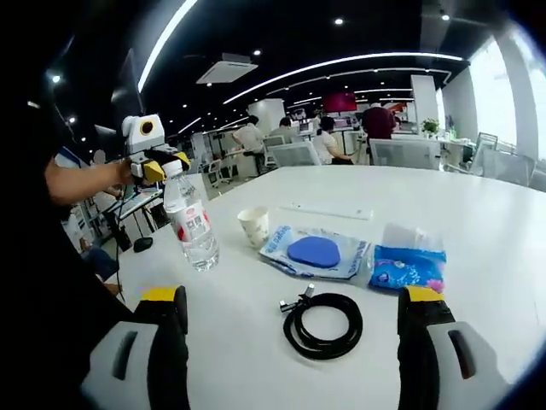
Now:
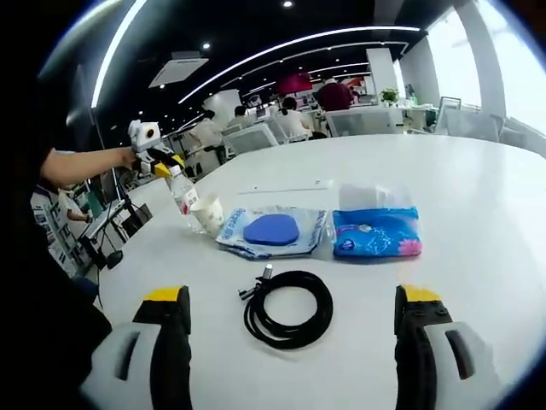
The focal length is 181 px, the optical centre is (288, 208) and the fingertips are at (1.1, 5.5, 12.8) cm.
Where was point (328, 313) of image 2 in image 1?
[358, 333]
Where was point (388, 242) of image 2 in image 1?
[417, 279]
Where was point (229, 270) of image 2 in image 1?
[271, 282]
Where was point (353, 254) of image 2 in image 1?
[386, 286]
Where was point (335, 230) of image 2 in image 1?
[374, 262]
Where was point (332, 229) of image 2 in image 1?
[372, 261]
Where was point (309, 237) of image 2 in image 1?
[349, 265]
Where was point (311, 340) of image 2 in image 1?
[340, 354]
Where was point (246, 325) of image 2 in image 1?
[284, 335]
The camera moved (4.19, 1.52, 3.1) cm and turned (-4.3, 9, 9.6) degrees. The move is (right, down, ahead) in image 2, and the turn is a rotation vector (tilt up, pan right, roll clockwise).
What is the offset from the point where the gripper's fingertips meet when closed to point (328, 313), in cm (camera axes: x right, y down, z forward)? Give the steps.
Match in image 1: (358, 333)
Lens distortion: too large to triangulate
Estimated depth ≈ 18.2 cm
Right of the camera ≈ 4.7 cm
Down from the camera ≈ 12.3 cm
From the fingertips = (right, down, depth) - fingertips = (4.7, 12.3, 18.2) - (1.1, 5.5, 12.8) = (3.6, 6.8, 5.4) cm
Would closing now pinch that exact spot? no
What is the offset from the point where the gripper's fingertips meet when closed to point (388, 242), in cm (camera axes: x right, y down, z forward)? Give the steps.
Match in image 1: (417, 279)
Lens distortion: too large to triangulate
Estimated depth ≈ 22.6 cm
Right of the camera ≈ 14.3 cm
Down from the camera ≈ 4.7 cm
From the fingertips = (right, down, depth) - fingertips = (14.3, 4.7, 22.6) - (1.1, 5.5, 12.8) = (13.2, -0.8, 9.8) cm
Would closing now pinch that exact spot? no
